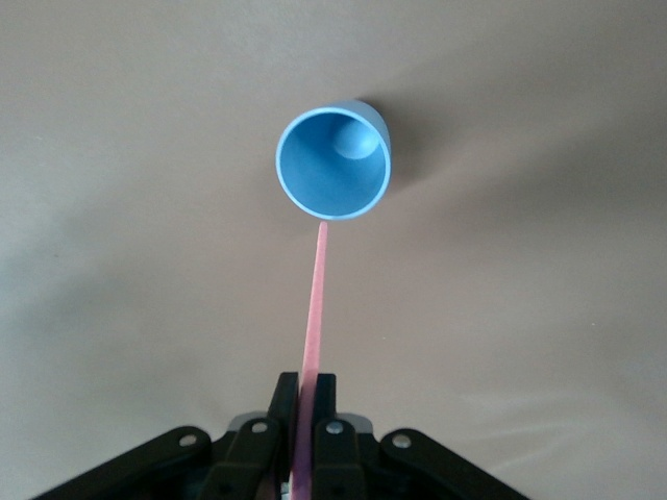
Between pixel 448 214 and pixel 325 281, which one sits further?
pixel 325 281

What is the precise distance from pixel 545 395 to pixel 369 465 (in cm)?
44.6

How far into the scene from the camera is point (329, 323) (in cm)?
47.5

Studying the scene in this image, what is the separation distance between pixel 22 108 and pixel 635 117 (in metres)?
0.569

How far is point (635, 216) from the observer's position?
0.353 metres

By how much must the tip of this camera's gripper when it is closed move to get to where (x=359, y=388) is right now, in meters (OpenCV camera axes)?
(0.040, 0.116, 0.354)

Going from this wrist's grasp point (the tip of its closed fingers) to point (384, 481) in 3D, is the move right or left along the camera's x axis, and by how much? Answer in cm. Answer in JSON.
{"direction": "right", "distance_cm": 2.4}

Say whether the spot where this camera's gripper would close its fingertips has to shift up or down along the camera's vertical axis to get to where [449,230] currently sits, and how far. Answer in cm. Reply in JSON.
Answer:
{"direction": "up", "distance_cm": 8.0}

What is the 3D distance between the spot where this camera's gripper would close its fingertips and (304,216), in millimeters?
267

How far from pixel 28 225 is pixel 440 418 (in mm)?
568

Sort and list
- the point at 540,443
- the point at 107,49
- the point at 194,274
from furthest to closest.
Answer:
1. the point at 540,443
2. the point at 194,274
3. the point at 107,49

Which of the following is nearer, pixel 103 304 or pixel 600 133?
pixel 600 133

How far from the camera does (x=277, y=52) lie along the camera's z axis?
0.341 metres

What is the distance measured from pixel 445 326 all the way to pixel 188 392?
1.264 ft

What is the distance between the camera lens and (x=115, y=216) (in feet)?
1.498

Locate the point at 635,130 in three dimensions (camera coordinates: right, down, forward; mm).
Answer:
(240, -97, 321)

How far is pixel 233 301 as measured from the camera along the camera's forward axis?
486mm

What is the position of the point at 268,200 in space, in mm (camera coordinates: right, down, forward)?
(-69, -52, 411)

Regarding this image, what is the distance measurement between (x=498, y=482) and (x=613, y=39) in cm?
33.6

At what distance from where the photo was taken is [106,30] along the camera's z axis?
1.174 ft

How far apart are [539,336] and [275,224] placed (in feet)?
1.008

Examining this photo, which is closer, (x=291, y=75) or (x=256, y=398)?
(x=291, y=75)

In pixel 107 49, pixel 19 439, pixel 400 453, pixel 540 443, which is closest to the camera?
pixel 400 453

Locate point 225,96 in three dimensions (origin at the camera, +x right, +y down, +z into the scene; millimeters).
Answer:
(-101, -142, 368)

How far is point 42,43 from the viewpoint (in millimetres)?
374

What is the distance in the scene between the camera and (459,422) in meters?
0.517

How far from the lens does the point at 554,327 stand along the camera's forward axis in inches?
16.64
